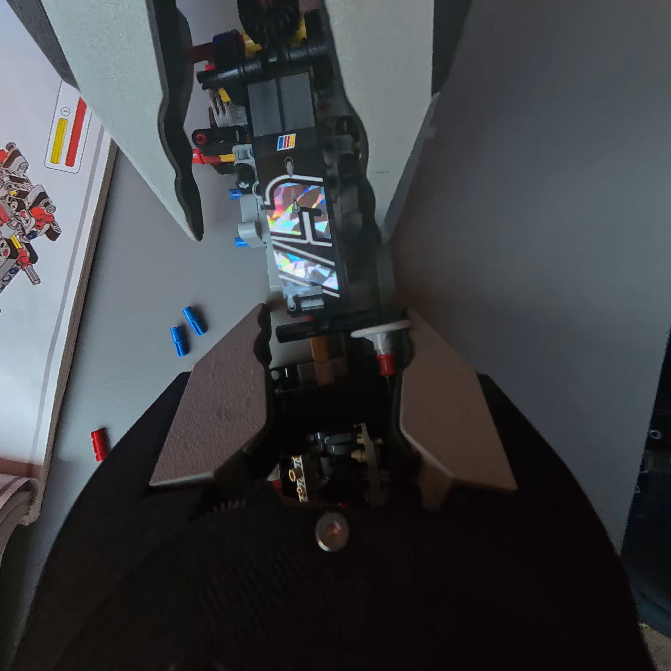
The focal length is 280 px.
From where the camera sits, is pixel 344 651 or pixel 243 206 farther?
pixel 243 206

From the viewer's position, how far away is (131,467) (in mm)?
64

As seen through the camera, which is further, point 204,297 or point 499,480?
point 204,297

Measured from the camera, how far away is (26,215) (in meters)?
0.144

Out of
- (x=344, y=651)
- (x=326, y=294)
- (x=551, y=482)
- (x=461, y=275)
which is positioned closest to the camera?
(x=344, y=651)

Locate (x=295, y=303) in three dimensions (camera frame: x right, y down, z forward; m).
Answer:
(-0.015, -0.012, 0.108)

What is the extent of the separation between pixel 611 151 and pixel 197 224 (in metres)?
0.229

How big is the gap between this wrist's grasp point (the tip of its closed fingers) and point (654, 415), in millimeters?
218

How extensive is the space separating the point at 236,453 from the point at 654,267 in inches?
9.26

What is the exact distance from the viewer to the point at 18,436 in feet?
0.467

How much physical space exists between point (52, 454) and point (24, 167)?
149mm

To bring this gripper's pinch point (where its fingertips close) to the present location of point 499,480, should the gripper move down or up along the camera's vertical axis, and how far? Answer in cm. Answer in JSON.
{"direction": "down", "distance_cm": 4.7}

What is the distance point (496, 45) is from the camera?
15.7 cm

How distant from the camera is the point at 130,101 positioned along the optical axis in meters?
0.083

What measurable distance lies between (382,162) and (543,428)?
162 millimetres

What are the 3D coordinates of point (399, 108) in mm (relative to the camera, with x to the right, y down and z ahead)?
(19, -67, 82)

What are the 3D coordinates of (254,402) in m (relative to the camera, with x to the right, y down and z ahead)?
(-0.023, 0.019, 0.080)

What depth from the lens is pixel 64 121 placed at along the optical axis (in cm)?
14.5

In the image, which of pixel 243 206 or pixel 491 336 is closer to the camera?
pixel 243 206

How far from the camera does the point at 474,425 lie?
73mm

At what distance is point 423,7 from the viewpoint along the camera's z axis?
0.214 feet

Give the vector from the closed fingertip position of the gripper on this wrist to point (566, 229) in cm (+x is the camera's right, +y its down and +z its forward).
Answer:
(13.1, -4.5, 0.7)

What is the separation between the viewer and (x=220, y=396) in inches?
3.24

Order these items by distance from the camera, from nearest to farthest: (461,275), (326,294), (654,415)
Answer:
(326,294) < (461,275) < (654,415)

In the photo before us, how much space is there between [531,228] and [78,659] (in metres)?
0.215

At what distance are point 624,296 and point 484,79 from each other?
145mm

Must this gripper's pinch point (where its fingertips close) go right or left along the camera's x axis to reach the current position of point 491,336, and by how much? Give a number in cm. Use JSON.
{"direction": "right", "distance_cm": 8.7}
